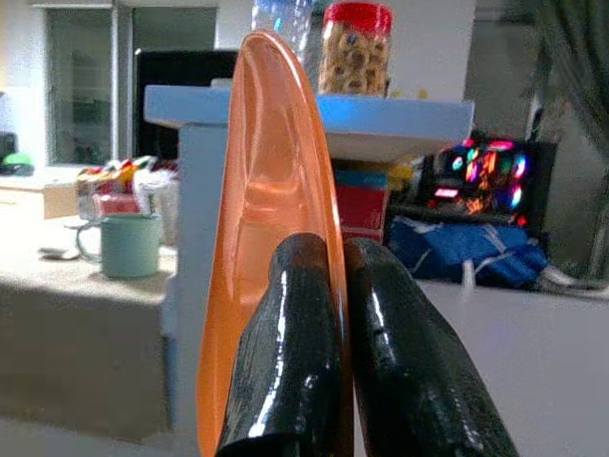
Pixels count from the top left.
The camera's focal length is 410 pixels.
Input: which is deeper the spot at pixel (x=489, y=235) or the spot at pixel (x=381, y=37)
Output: The spot at pixel (x=489, y=235).
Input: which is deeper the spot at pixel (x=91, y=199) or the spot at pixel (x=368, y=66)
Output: The spot at pixel (x=91, y=199).
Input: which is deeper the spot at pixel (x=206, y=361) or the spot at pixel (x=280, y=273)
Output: The spot at pixel (x=206, y=361).
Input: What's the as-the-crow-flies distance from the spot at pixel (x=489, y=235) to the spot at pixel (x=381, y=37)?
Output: 60 centimeters.
